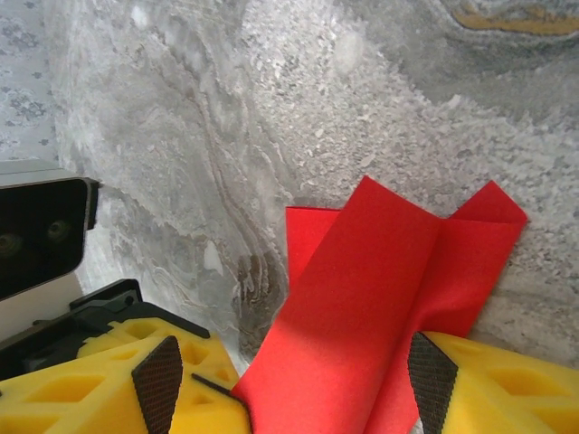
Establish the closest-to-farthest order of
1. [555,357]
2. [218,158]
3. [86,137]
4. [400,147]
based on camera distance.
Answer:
[555,357] < [400,147] < [218,158] < [86,137]

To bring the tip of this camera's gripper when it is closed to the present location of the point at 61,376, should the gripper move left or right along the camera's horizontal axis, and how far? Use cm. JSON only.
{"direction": "left", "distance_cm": 4.7}

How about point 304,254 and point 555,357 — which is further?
point 304,254

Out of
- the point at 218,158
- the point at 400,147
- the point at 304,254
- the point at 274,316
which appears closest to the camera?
the point at 400,147

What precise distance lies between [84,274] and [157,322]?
435 mm

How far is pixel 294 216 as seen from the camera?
5.20 inches

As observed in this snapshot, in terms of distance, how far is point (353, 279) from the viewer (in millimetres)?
92

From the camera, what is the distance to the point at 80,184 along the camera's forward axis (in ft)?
0.441

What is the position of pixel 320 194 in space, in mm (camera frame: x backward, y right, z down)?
(-125, 11, -8)

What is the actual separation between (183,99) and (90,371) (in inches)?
6.54

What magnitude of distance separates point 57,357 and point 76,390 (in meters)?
0.062

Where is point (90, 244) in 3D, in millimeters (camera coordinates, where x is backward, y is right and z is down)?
(-450, -257, 35)

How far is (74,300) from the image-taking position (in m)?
0.165

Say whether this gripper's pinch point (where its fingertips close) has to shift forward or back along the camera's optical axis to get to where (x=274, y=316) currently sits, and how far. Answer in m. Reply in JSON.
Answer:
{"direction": "forward", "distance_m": 0.061}

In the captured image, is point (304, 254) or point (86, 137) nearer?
point (304, 254)

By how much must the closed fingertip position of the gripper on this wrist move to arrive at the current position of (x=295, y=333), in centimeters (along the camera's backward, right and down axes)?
(-0.6, 0.0, -0.3)

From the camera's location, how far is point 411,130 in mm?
96

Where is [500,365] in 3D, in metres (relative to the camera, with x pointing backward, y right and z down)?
(-0.070, 0.042, 0.030)

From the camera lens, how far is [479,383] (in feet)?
0.209

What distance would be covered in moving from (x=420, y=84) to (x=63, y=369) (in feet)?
0.351

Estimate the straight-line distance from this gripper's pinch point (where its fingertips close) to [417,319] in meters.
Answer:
0.034

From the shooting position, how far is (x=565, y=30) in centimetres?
6.9

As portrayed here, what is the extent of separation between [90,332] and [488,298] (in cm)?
14.0

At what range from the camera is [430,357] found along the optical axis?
0.082 m

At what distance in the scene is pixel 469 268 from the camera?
0.276 feet

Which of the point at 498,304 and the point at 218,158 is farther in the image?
the point at 218,158

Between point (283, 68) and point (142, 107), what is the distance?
16.2 centimetres
